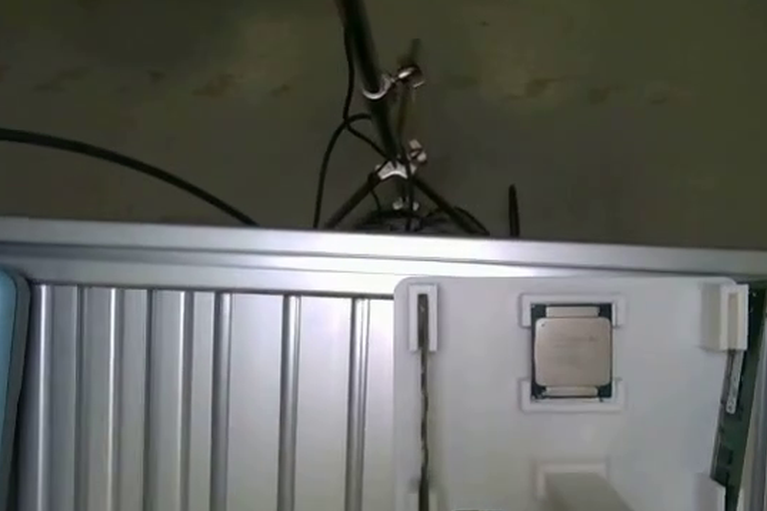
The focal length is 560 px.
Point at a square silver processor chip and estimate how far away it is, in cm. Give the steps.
Position in the image: (572, 334)
Edges: (572, 304), (572, 397)
Size in pixels = 397 - 304 = 93 px
Physical size ≈ 5.1 cm
Distance from the camera = focal length × physical size / size in pixels = 560 × 5.1 / 93 = 30.7 cm
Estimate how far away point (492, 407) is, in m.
0.318
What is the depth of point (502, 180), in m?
1.185
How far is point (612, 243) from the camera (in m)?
0.326
